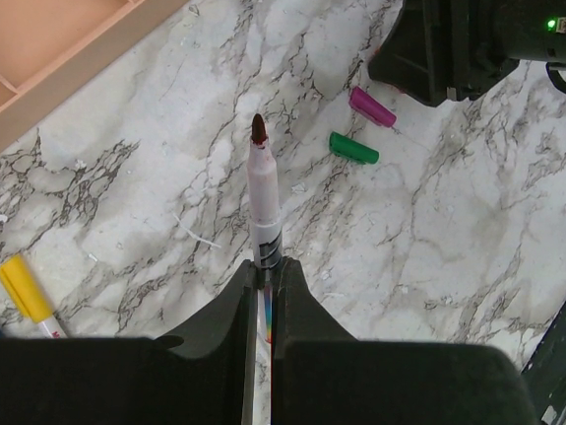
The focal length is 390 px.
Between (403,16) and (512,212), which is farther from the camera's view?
(512,212)

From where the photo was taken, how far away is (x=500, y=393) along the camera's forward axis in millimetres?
32

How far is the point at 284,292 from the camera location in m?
0.108

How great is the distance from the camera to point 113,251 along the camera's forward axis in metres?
0.248

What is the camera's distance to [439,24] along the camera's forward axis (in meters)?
0.218

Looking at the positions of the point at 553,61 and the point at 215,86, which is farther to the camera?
the point at 215,86

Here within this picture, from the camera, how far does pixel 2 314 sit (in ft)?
0.747

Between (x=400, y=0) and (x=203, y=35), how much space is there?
6.76 inches

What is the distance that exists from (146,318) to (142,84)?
6.10 inches

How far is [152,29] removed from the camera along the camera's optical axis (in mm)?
259

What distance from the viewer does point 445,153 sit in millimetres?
333

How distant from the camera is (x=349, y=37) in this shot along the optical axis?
30.8cm

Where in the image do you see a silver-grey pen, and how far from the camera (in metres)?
[265, 211], 0.110 metres

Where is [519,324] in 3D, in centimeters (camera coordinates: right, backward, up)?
(22.1, -35.2, -10.5)

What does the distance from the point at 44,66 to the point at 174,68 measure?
0.078 meters

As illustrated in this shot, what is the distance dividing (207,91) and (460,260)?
0.824ft

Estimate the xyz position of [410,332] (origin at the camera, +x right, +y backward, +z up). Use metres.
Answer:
(0.106, -0.315, -0.099)

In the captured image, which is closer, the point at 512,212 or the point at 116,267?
the point at 116,267
